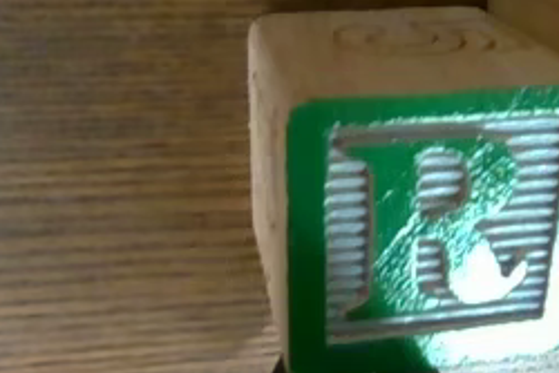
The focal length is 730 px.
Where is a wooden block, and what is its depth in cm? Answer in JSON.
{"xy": [430, 130], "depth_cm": 6.0}
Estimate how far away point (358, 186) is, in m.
0.06
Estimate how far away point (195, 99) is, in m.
0.09
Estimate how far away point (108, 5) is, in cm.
8.3
